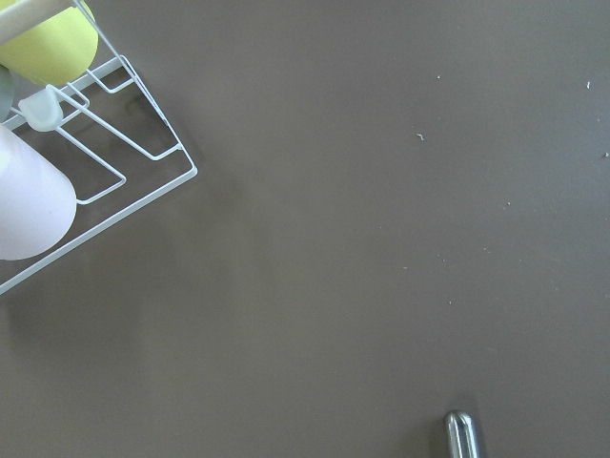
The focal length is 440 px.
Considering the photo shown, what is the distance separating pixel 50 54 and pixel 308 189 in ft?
0.726

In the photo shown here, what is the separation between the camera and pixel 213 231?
398mm

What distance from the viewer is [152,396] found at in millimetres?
374

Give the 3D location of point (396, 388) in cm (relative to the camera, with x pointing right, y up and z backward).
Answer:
(7.8, -13.4, -37.9)

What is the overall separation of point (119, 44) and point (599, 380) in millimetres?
535

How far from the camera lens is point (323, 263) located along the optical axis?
0.395 meters

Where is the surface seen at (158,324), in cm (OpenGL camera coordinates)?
(-12.7, -8.1, -38.3)

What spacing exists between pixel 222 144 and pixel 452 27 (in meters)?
0.253

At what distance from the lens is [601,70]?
433mm

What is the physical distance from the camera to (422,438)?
0.373 meters

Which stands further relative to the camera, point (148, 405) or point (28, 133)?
point (28, 133)

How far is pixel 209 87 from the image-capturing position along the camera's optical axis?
16.51 inches

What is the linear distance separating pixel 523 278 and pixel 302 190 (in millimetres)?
214

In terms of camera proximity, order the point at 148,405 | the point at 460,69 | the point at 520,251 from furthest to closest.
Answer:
1. the point at 460,69
2. the point at 520,251
3. the point at 148,405

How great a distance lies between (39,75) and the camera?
319mm

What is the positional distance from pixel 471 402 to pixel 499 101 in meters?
0.278

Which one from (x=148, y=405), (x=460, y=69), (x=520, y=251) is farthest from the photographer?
(x=460, y=69)

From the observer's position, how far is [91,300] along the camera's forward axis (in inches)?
15.17

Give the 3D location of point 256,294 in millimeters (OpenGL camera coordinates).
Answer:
(-43, -55, -390)

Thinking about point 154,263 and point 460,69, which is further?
point 460,69

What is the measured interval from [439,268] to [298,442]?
0.631 ft

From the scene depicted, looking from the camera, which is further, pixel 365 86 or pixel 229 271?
pixel 365 86

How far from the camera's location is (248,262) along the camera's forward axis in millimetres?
394
